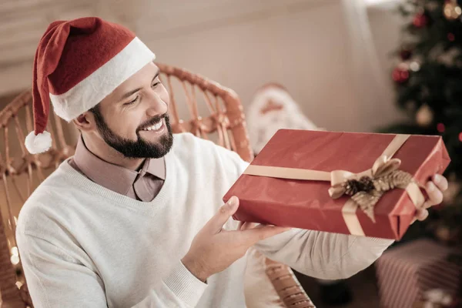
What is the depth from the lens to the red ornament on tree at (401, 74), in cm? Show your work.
Opposite edges: (391, 74), (409, 74)
Physical size across the line of sight ≈ 8.0 cm
Apparent size = 409 − 391 = 18 px
Focal length ≈ 520 px
Depth = focal length × physical size / apparent size = 520 × 8.0 / 18 = 231.1 cm
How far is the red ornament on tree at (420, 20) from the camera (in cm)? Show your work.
Opposite edges: (412, 20), (427, 20)
Physical size across the line of sight ≈ 6.7 cm
Apparent size = 427 − 412 = 15 px
Depth = focal length × physical size / apparent size = 520 × 6.7 / 15 = 232.3 cm
